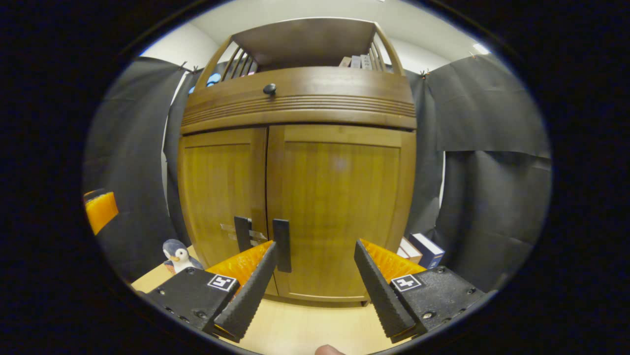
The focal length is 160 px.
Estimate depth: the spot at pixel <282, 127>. 26.2 centimetres
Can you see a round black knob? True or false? true
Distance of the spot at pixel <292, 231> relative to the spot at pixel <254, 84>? 35.6 centimetres
